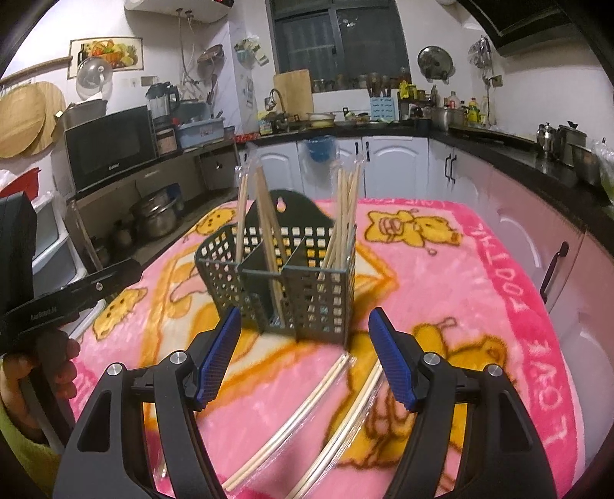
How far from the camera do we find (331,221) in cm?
26.2

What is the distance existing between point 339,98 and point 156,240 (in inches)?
65.88

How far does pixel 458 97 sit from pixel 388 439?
2111mm

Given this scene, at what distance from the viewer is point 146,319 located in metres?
0.329

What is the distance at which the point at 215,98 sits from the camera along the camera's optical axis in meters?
1.553

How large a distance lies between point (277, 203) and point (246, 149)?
1410 mm

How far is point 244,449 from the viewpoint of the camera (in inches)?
6.21

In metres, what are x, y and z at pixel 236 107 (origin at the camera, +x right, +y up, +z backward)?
(-0.547, 1.166, -1.582)

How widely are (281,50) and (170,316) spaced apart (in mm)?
2308

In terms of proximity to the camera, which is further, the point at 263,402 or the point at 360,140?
the point at 360,140

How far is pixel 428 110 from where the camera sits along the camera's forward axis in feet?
4.369

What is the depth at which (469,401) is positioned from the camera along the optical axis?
5.7cm

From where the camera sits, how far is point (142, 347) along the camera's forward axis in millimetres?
275

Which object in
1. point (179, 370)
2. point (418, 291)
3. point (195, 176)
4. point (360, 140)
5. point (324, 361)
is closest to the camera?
point (179, 370)

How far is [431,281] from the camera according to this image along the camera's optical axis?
1.053ft

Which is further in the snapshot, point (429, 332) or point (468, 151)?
point (468, 151)

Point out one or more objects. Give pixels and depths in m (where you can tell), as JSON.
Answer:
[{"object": "dark green perforated utensil caddy", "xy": [283, 284], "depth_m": 0.232}, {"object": "pink cartoon blanket", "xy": [479, 291], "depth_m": 0.280}, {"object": "microwave", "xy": [111, 146]}]

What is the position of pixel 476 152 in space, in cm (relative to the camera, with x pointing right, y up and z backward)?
(52.6, 30.4, -53.1)
